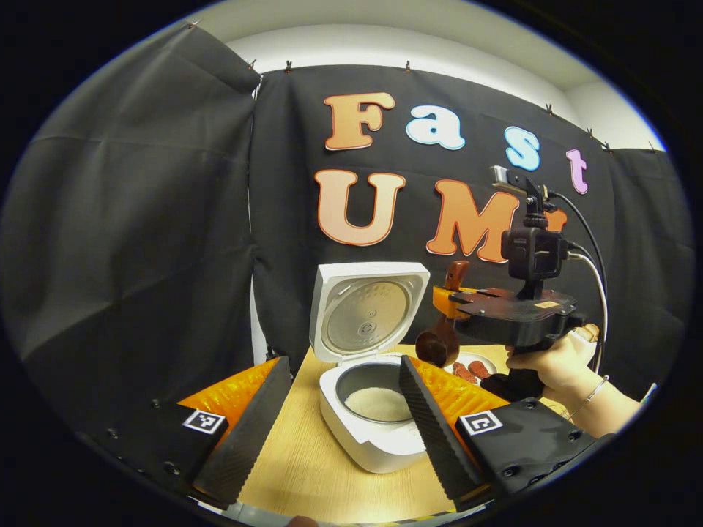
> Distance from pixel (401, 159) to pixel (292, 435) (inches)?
My estimate is 40.1 inches.
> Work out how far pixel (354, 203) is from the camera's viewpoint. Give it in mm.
Around 847 millimetres.
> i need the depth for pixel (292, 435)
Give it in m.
0.380 metres.
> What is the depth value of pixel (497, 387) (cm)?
About 18.3 centimetres.
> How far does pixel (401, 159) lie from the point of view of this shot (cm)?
Pixel (401, 159) sits about 77.8 centimetres away.
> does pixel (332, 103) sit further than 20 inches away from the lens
Yep.
